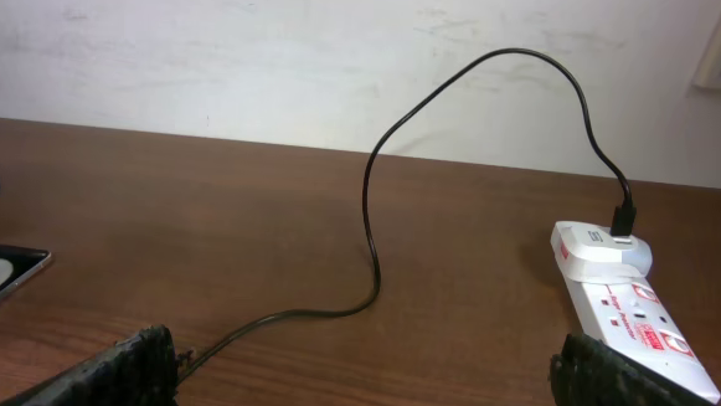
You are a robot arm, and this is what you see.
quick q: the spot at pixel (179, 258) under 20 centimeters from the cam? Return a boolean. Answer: False
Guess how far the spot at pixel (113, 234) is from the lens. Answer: 42.5 centimeters.
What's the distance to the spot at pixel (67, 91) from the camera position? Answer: 66.9 centimeters.
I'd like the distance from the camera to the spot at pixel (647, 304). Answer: 31.8 centimeters.
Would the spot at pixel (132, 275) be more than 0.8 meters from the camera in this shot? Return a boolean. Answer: False
